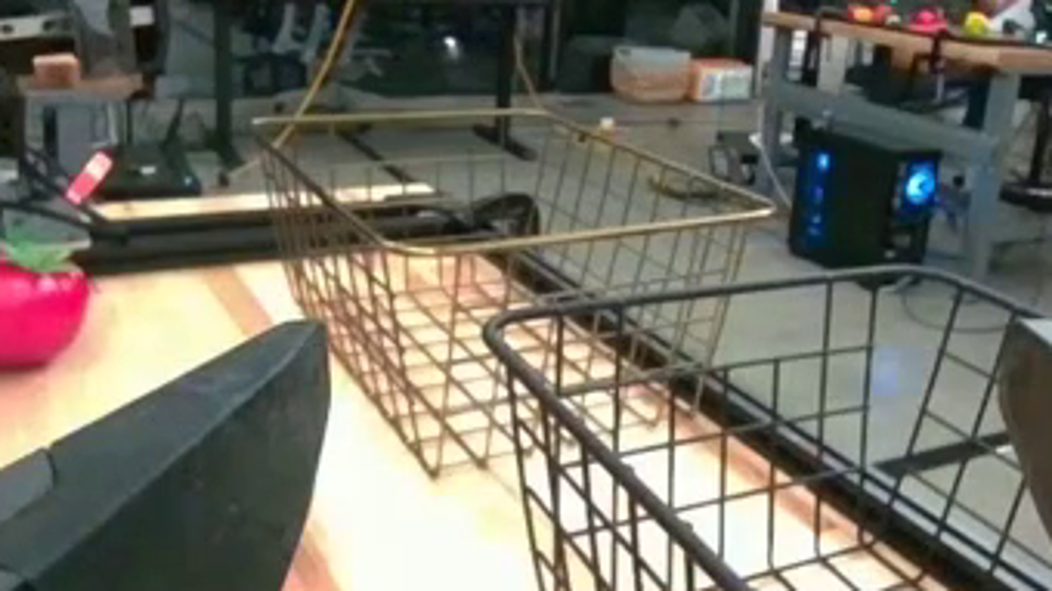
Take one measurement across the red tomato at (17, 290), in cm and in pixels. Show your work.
Real size ≈ 6.6 cm
Opposite edges: (17, 245), (17, 366)
Size in pixels = 366 − 245 = 121 px
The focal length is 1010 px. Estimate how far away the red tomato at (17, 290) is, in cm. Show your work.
Depth = focal length × real size / size in pixels = 1010 × 6.6 / 121 = 55.1 cm
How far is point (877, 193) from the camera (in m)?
3.182
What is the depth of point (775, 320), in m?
2.153
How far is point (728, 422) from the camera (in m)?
0.531
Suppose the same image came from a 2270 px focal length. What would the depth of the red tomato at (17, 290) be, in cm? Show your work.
Depth = focal length × real size / size in pixels = 2270 × 6.6 / 121 = 123.8 cm
